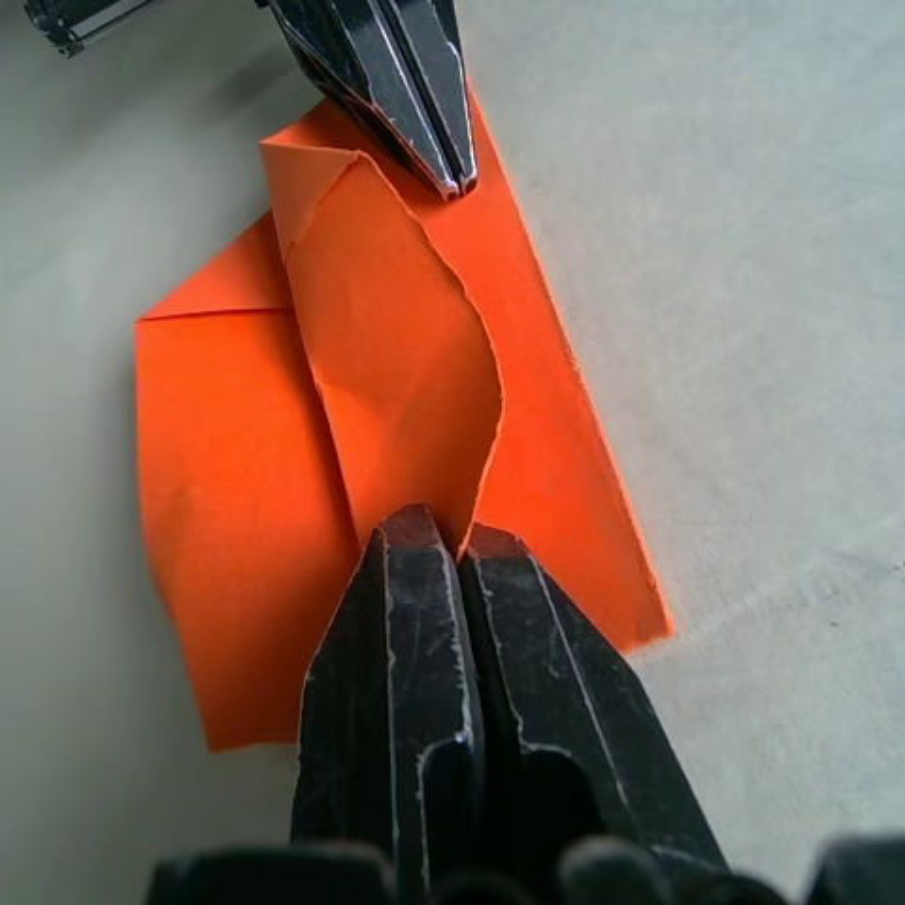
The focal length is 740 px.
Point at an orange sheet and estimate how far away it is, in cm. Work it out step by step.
Location: (366, 359)
Edge pixels: (142, 485), (569, 346)
Apparent size = √((569 - 142)² + (485 - 346)²) = 449 px
True size ≈ 7.3 cm
Distance = focal length · true size / apparent size = 740 · 7.3 / 449 = 12.0 cm
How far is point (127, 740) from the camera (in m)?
0.125
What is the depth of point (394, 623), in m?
0.068
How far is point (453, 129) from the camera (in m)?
0.122
